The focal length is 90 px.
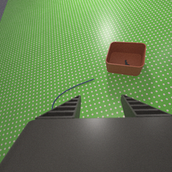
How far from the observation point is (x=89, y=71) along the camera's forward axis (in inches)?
14.44

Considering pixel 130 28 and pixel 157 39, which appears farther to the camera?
pixel 130 28

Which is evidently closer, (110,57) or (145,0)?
(110,57)

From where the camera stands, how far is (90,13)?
0.52 metres

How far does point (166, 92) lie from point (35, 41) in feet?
2.08

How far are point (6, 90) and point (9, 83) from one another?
30mm

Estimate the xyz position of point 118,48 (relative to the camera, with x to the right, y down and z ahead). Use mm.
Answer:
(127, -141, 348)

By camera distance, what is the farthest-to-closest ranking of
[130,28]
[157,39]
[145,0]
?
[145,0], [130,28], [157,39]

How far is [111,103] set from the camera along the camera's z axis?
29.5 centimetres

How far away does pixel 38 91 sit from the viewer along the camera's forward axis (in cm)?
39.3

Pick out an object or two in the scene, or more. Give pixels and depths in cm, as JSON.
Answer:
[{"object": "bin", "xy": [127, 54], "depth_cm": 34.8}]

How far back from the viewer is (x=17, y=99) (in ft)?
1.34

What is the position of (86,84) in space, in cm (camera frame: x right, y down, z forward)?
(0.5, -0.6, 34.8)

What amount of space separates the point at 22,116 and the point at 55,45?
13.35 inches

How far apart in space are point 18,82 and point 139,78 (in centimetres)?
49.0

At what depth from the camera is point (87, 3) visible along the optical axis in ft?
1.88

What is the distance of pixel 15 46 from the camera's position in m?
0.57

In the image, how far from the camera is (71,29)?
1.656ft
